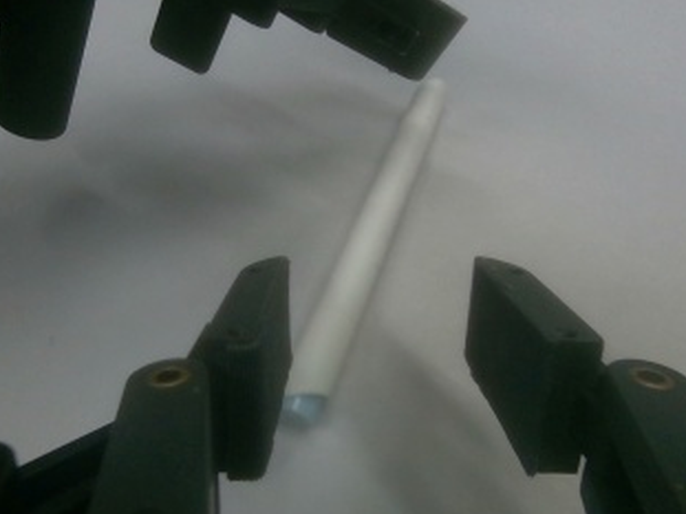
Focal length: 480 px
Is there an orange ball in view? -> No.
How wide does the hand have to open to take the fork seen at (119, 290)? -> I don't see any fork in this image.
